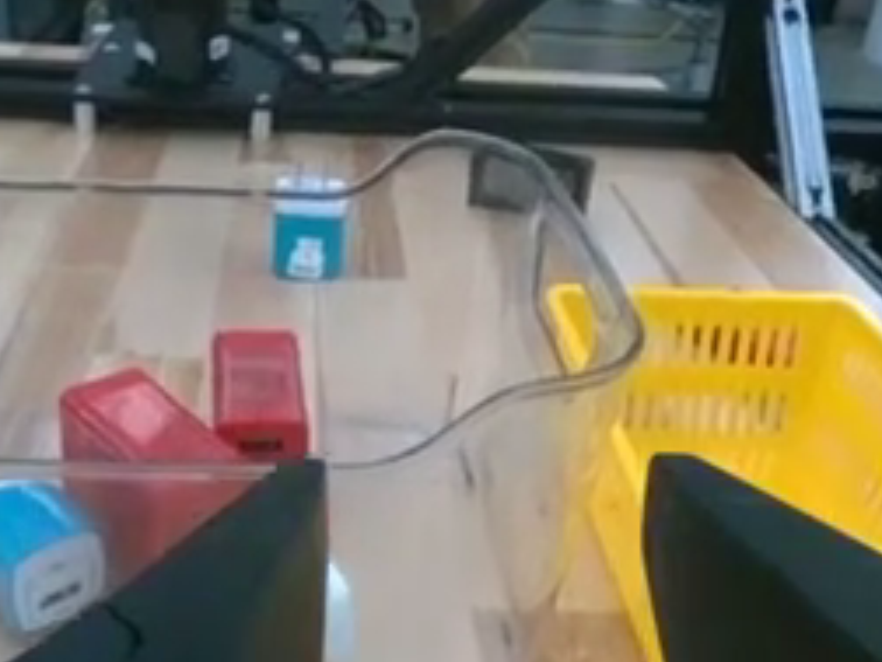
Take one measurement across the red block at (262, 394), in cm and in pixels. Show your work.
Real span ≈ 2.6 cm
Edges: (213, 397), (301, 393)
Apparent span = √((301 - 213)² + (397 - 393)²) = 88 px
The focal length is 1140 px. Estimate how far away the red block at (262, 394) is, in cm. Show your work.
Depth = focal length · real span / apparent span = 1140 · 2.6 / 88 = 33.7 cm
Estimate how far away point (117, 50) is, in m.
0.74
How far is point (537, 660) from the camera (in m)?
0.31
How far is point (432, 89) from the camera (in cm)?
75.1
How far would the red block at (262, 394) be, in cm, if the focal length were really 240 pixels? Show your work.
Depth = focal length · real span / apparent span = 240 · 2.6 / 88 = 7.1 cm
